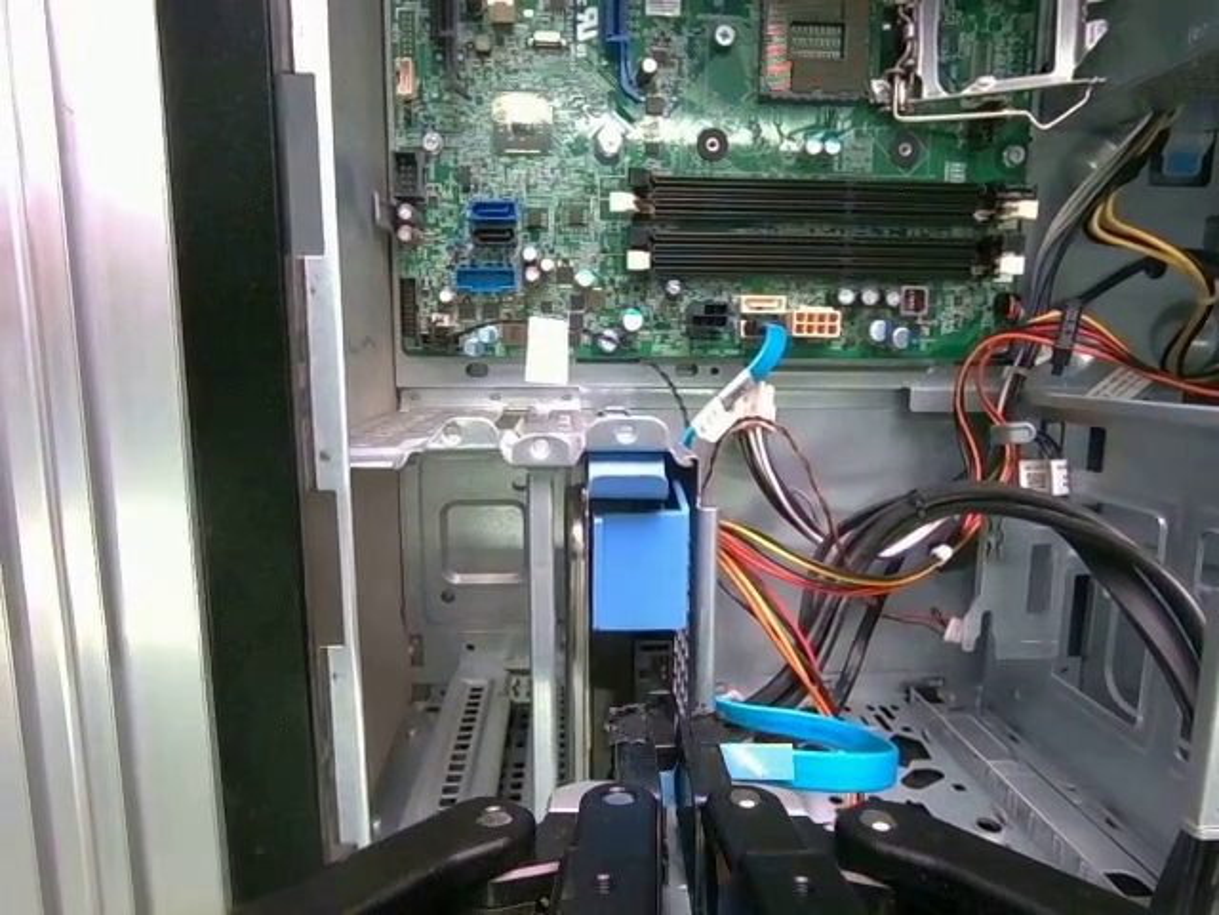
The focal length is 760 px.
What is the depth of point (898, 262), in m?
0.294
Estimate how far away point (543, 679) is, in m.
0.172
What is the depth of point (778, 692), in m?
0.262
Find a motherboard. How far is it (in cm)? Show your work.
Pixel: (671, 176)
Edges: (395, 180), (1023, 180)
Size in pixels = 1023 − 395 = 628 px
True size ≈ 24.4 cm
Depth = focal length × true size / size in pixels = 760 × 24.4 / 628 = 29.5 cm
